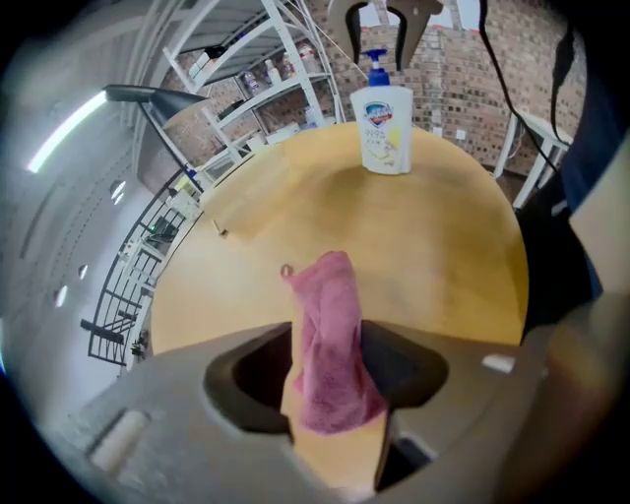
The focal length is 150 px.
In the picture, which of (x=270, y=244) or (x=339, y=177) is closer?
(x=270, y=244)

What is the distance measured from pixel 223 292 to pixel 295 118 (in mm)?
1717

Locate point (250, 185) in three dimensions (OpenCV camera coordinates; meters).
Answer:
(-0.158, -0.143, 0.296)

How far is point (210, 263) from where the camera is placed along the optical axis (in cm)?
27.4

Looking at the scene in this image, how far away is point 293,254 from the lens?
8.32 inches

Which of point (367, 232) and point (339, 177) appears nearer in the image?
point (367, 232)

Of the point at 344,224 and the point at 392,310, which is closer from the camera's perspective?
the point at 392,310

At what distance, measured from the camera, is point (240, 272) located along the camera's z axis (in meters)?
0.228

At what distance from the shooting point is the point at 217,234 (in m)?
0.322

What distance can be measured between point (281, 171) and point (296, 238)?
0.677 ft

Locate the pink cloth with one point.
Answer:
[330,346]

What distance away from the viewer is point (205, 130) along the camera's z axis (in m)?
1.426

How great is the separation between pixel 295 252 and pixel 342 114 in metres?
1.461

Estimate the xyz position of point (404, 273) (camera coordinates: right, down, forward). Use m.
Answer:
(0.090, 0.026, 0.149)

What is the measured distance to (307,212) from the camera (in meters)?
0.251

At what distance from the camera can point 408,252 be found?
0.523ft

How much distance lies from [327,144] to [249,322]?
19.51 inches

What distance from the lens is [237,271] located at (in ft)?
0.762
